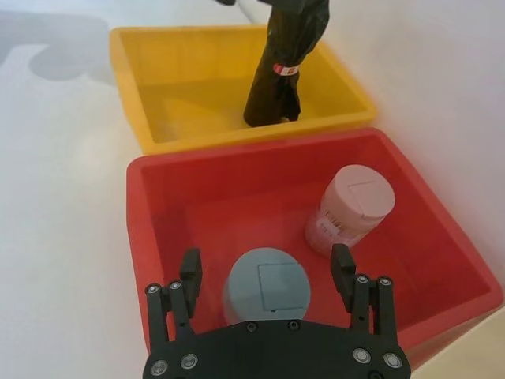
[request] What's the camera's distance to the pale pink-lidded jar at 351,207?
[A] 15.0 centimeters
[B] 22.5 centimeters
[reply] [B] 22.5 centimeters
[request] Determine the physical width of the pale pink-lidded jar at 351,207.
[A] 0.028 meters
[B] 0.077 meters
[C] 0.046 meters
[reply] [C] 0.046 meters
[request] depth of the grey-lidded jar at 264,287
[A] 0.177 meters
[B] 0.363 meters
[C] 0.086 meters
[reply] [A] 0.177 meters
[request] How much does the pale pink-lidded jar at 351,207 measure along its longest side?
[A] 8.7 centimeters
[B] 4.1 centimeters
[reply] [A] 8.7 centimeters
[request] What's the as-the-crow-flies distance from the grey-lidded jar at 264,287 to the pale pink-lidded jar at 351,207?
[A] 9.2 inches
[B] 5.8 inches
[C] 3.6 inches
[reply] [C] 3.6 inches
